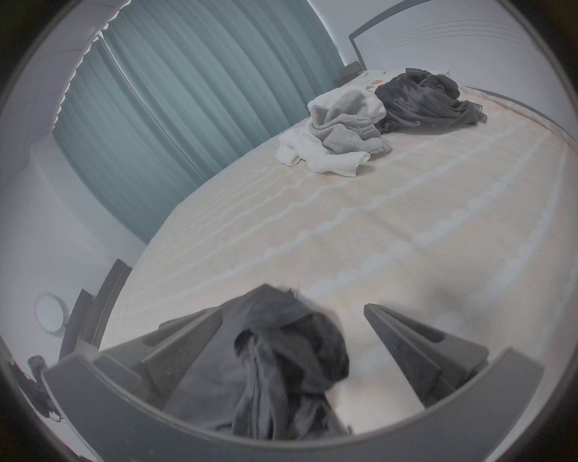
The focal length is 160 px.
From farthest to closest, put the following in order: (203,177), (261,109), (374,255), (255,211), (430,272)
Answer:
1. (203,177)
2. (261,109)
3. (255,211)
4. (374,255)
5. (430,272)

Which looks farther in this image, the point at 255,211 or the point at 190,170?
the point at 190,170

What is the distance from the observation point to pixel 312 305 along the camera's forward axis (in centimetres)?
13.9

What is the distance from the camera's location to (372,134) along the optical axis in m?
0.25

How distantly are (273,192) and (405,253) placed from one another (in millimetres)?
280

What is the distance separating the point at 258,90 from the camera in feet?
3.35

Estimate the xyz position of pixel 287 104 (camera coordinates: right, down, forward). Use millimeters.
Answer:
(-6, -1104, 1131)

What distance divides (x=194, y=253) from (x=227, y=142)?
4.341ft

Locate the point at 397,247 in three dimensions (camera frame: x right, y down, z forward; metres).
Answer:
(0.105, 0.016, 0.131)

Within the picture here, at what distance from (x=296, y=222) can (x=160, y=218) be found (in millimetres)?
2272

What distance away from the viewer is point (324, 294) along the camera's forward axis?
0.461ft

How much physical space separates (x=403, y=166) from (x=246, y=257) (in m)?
0.28

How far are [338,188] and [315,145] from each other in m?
0.12

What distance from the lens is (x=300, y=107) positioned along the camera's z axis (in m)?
1.16

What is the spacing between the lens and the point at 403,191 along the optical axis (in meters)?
0.17

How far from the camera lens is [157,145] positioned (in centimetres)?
114.7

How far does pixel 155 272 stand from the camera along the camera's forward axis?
17.06 inches

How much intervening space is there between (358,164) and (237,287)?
0.815 feet

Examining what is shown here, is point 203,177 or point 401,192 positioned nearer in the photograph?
point 401,192

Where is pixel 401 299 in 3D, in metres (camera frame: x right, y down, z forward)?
(0.091, 0.054, 0.102)

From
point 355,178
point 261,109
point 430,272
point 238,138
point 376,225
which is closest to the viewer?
point 430,272

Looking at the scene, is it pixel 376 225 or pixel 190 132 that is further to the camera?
pixel 190 132

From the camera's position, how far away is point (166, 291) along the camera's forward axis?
1.009 ft
